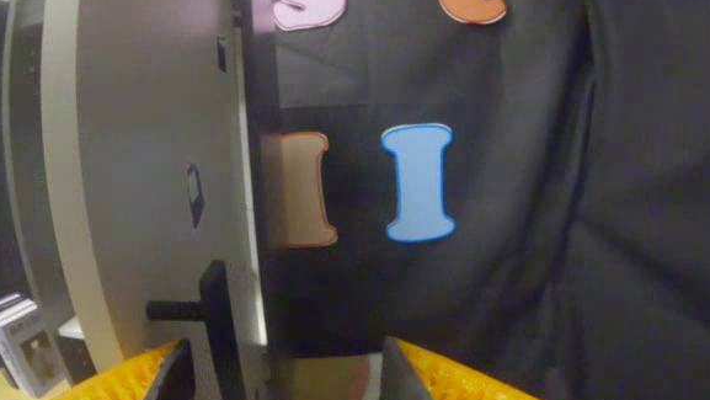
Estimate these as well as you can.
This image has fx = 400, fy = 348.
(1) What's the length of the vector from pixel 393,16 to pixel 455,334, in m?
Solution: 0.88
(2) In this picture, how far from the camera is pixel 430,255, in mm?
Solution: 923
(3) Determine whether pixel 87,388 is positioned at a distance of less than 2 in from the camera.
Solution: no
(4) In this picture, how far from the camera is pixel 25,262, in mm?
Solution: 426
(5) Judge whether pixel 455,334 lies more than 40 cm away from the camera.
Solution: yes
